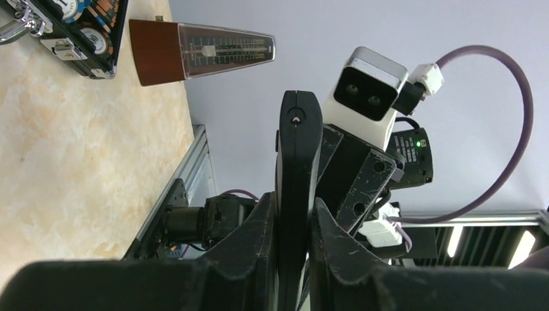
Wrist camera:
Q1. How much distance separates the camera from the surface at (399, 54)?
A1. I'd say 688 mm.

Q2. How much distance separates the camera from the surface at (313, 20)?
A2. I'd say 665 mm.

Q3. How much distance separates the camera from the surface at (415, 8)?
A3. I'd say 642 mm.

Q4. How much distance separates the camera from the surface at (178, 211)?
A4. I'd say 537 mm.

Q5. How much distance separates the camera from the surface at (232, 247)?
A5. I'd say 87 mm.

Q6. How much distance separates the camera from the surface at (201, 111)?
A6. I'd say 781 mm.

